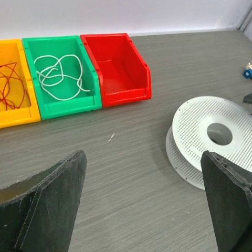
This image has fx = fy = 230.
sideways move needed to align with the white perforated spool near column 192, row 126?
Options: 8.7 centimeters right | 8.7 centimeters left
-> 8.7 centimeters right
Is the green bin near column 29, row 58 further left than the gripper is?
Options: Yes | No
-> Yes
